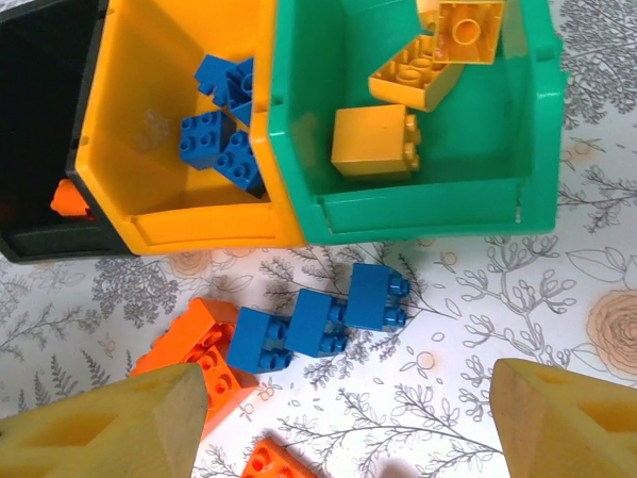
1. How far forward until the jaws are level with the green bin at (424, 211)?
Approximately 10.9cm.
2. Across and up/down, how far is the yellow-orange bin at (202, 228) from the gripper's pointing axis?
It's 8.1cm to the left and 3.2cm down in the gripper's frame.
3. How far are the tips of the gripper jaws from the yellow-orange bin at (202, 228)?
My estimate: 16.9cm.
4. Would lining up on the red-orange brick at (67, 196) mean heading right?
nope
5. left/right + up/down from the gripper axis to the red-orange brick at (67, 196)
The sideways and vertical offset from the gripper's axis to the red-orange brick at (67, 196) is 19.8cm to the left and 3.7cm down.
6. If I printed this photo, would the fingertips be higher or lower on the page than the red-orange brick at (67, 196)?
In the photo, the fingertips appear lower than the red-orange brick at (67, 196).
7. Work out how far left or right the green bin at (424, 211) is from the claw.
3.8cm to the right or so.
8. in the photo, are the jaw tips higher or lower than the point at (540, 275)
In the photo, the jaw tips appear lower than the point at (540, 275).
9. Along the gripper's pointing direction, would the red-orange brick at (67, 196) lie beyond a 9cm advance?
yep
